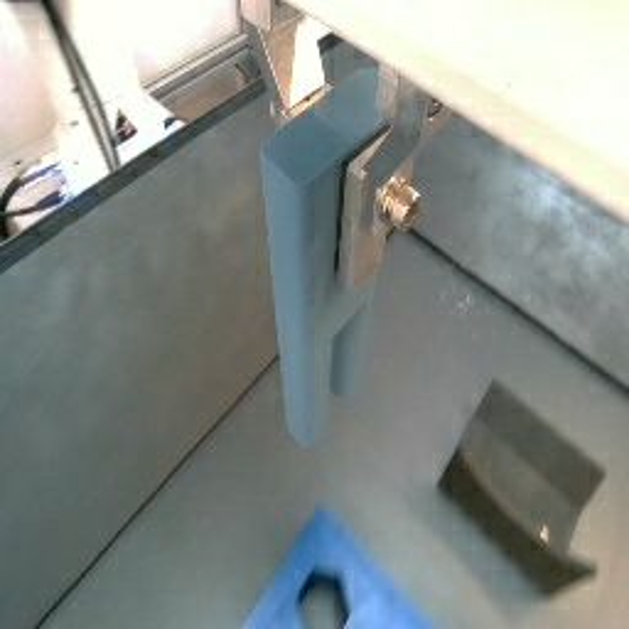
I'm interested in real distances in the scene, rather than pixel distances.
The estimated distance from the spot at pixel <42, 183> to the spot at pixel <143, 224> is 0.326 meters.
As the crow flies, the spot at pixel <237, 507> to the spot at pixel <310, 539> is 0.097 meters.
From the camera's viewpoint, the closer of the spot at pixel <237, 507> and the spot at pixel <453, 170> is the spot at pixel <237, 507>.
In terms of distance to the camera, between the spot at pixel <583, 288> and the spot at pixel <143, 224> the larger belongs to the spot at pixel <583, 288>.
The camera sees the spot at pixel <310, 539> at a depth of 0.331 meters.
